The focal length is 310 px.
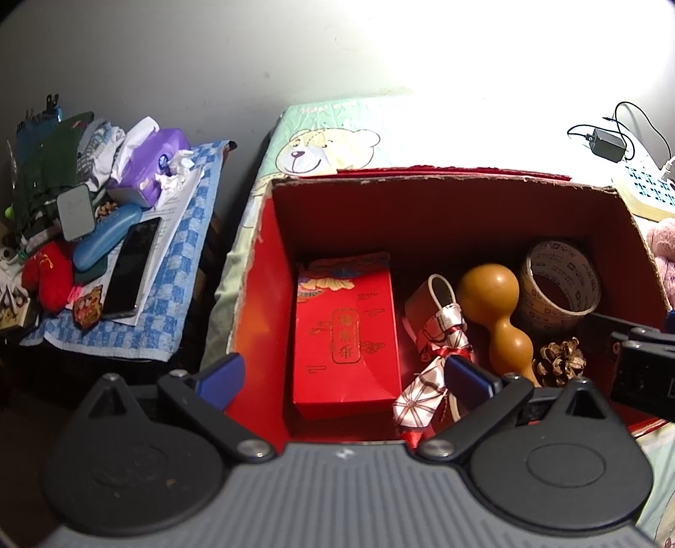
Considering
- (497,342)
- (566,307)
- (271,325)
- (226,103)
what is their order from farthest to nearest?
1. (226,103)
2. (566,307)
3. (497,342)
4. (271,325)

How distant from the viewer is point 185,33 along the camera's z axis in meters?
0.377

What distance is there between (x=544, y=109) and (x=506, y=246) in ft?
1.467

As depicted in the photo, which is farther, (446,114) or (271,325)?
(446,114)

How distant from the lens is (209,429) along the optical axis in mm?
63

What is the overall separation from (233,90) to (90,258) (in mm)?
401

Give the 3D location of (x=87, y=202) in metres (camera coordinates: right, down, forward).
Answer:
(-0.410, -0.122, 0.356)

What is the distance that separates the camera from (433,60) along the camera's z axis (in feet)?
1.451

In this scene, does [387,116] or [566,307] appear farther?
[387,116]

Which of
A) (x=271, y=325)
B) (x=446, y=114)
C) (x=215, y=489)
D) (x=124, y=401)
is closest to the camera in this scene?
(x=215, y=489)

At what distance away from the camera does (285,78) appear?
48.5 centimetres

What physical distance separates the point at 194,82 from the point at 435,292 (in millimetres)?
587

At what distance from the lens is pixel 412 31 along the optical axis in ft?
1.304

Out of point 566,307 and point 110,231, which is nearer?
point 566,307

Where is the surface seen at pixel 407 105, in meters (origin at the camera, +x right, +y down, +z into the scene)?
(0.106, -0.312, 0.491)

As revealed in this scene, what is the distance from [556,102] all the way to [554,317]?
1.745ft

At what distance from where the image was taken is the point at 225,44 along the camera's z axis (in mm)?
412

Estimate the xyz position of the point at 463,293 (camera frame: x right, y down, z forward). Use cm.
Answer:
(9.7, 1.1, 25.1)

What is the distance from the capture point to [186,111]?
20.74 inches

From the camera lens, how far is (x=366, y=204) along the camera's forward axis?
0.228 m

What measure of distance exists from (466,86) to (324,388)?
1.853 feet

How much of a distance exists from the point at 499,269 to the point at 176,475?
25.8cm

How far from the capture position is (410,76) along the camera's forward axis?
1.563 feet
